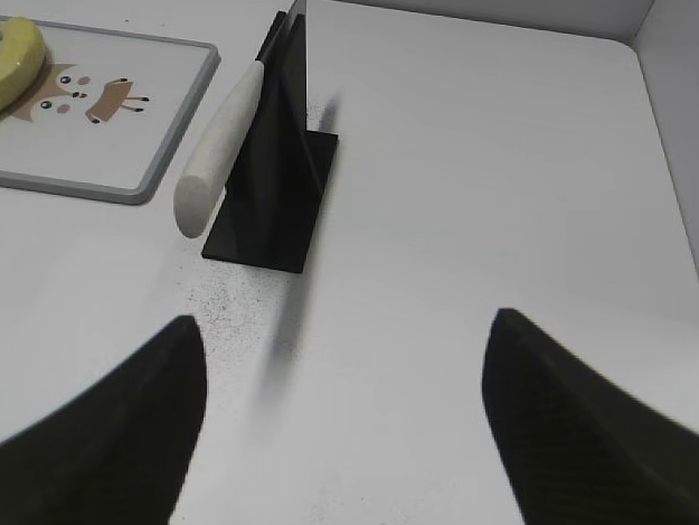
### Which of these is closer to the viewer: the spot at pixel <187, 429> or the stand? It may not be in the frame, in which case answer null.
The spot at pixel <187, 429>.

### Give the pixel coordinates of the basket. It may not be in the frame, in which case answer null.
null

### Which is closest to the camera between the spot at pixel <333, 352> and the spot at pixel <7, 47>?
The spot at pixel <333, 352>.

### Which is more close to camera, the spot at pixel <430, 131> or the spot at pixel <498, 255>?
The spot at pixel <498, 255>.

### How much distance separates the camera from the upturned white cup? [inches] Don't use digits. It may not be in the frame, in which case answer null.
null

